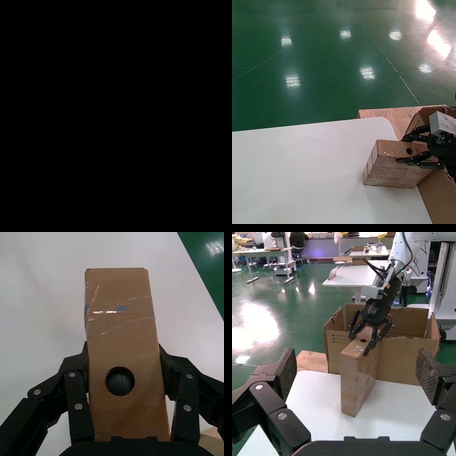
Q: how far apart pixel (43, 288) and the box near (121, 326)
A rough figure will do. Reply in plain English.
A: 11 inches
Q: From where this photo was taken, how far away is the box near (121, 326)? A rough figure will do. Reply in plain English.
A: It's about 6 inches away.
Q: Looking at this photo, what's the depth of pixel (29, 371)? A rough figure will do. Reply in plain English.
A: The depth is 13 inches.
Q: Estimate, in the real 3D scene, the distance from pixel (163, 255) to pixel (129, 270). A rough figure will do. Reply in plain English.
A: Roughly 11 inches in a straight line.
